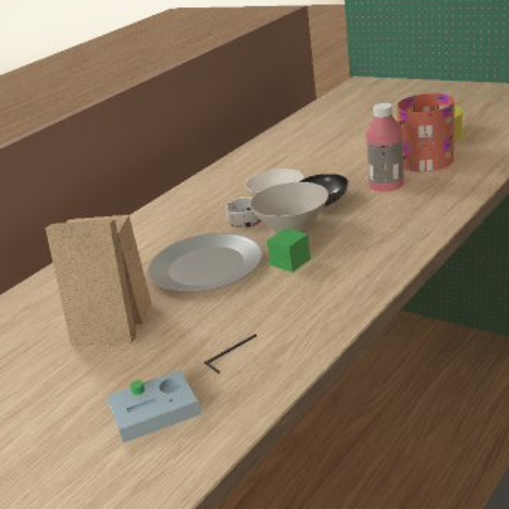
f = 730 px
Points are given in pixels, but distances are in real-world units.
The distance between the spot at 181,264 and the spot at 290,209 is 209 mm.
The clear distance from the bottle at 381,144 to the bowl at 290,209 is 121 mm.
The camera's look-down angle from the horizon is 28°.
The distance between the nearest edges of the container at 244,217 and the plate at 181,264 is 37 mm.
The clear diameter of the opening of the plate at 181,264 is 175 mm.
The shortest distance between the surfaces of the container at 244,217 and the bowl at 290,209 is 17 mm.
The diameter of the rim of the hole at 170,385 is 28 mm.
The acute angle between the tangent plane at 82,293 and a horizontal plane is 78°.
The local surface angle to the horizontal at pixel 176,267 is 2°.
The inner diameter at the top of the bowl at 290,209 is 121 mm.
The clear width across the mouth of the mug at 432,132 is 94 mm.
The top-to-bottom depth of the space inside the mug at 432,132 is 104 mm.
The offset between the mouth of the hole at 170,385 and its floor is 10 mm.
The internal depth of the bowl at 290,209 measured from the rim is 55 mm.
